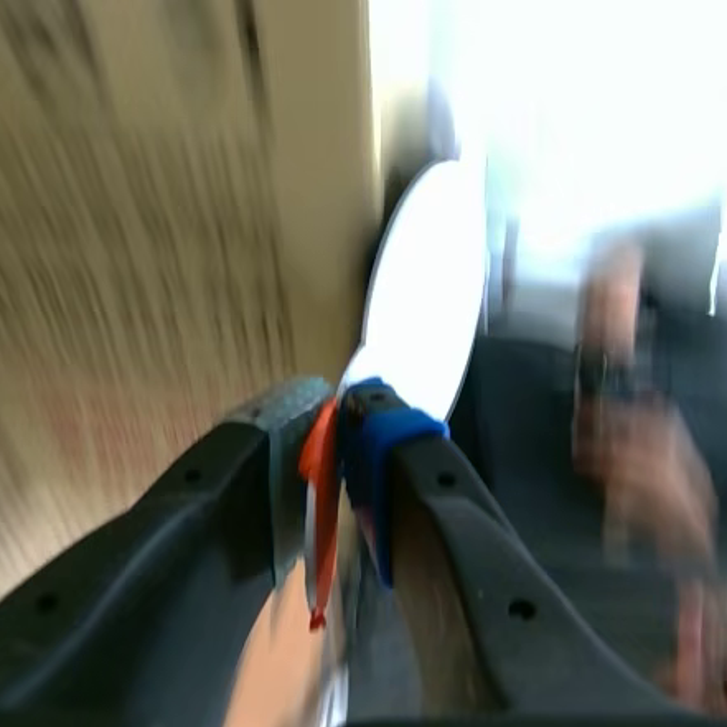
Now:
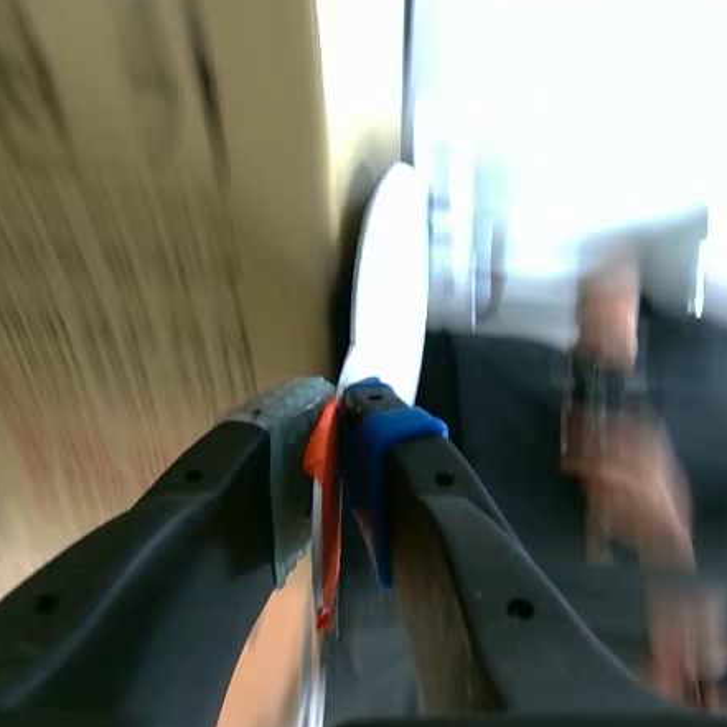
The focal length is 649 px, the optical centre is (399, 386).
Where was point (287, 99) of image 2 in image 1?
out of view
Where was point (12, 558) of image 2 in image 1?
[42, 531]
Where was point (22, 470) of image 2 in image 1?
[49, 440]
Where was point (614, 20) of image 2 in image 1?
out of view
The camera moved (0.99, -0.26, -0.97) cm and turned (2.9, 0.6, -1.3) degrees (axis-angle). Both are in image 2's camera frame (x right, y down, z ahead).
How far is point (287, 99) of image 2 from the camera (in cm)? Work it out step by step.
Same point in image 1: out of view, so can't triangulate
Depth by eye ≈ 10.5 cm
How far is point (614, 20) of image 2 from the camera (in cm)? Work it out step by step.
Same point in image 1: out of view, so can't triangulate
Depth by eye ≈ 203.2 cm
